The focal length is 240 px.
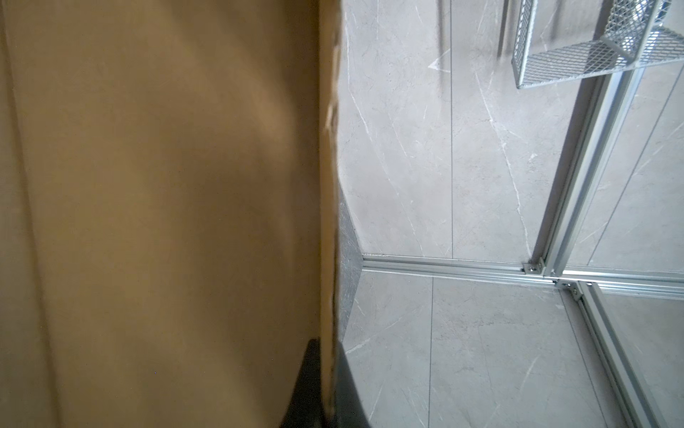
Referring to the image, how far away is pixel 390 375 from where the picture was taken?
50.9 centimetres

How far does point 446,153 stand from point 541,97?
145 mm

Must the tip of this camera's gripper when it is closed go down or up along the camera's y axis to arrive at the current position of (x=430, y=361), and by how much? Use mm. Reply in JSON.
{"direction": "down", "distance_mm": 240}

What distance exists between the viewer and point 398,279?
658 mm

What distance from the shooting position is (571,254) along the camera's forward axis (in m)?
0.493

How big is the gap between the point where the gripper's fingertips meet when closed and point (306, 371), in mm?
22

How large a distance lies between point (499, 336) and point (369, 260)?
330 mm

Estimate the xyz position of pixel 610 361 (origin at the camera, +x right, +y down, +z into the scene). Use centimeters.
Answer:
(48.4, 23.3, 40.9)

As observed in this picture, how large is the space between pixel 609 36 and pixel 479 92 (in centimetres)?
13.1

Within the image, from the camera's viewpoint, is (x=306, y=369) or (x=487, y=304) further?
(x=487, y=304)

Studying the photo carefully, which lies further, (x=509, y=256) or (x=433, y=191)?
(x=509, y=256)

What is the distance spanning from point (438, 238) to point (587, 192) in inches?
10.42

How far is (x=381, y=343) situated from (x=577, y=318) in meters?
0.393

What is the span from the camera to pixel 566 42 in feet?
1.018

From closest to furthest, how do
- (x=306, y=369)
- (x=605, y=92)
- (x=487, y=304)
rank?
(x=306, y=369) → (x=605, y=92) → (x=487, y=304)

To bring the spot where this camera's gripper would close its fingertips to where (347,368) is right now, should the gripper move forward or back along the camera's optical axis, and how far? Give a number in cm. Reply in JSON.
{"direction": "back", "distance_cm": 2.0}

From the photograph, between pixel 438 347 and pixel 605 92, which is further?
pixel 438 347

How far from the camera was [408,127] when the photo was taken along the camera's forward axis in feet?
1.458

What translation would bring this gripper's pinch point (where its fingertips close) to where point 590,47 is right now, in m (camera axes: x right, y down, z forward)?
(0.301, -0.227, 0.178)

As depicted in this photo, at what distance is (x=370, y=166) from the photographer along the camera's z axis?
1.705ft

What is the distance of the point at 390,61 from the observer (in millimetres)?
387

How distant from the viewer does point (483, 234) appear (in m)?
0.539

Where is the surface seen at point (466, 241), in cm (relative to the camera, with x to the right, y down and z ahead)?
(33.0, 5.9, 56.7)

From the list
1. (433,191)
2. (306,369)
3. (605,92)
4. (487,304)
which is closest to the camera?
(306,369)

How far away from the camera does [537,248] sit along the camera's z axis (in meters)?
0.517

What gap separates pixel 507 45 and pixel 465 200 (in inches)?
10.16

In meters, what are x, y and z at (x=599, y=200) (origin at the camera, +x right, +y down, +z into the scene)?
(0.472, -0.023, 0.414)
